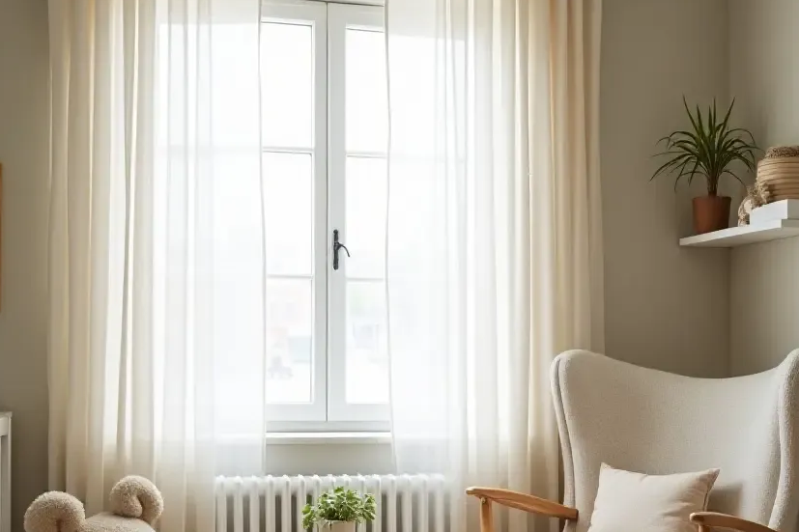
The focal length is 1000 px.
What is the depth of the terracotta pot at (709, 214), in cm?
332.4
